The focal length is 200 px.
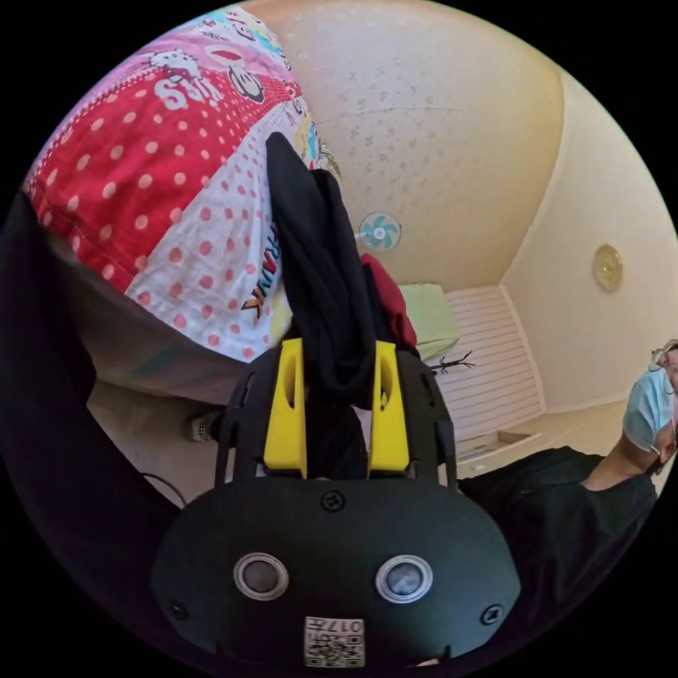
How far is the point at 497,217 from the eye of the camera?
5.132 feet

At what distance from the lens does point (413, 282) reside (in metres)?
2.62

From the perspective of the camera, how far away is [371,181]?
4.500ft

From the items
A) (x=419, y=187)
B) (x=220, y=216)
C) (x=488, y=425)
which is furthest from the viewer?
(x=488, y=425)

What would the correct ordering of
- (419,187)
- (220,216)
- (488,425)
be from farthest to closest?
(488,425)
(419,187)
(220,216)

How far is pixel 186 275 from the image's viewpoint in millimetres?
123

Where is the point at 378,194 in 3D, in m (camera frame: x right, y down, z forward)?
(0.327, -1.367, 1.492)

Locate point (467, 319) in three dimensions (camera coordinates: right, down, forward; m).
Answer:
(1.819, -0.377, 2.563)

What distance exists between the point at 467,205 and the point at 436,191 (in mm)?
410

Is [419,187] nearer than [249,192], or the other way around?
[249,192]

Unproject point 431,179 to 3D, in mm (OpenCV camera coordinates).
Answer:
(795, -1489, 1320)

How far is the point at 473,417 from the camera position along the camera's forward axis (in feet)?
7.08

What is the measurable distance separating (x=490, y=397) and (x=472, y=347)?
2.358 feet

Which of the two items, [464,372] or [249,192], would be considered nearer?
[249,192]

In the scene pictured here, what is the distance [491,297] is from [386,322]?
2.99 meters

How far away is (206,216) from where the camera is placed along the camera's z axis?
0.397ft

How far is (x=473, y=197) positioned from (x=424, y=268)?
3.609 feet

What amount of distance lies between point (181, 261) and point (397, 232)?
1829 mm

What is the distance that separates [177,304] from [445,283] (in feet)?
10.19

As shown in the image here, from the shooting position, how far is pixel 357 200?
5.084ft

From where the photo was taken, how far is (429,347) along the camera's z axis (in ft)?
7.59

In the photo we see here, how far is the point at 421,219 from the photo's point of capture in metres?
1.73

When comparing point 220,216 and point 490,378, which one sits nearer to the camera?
point 220,216
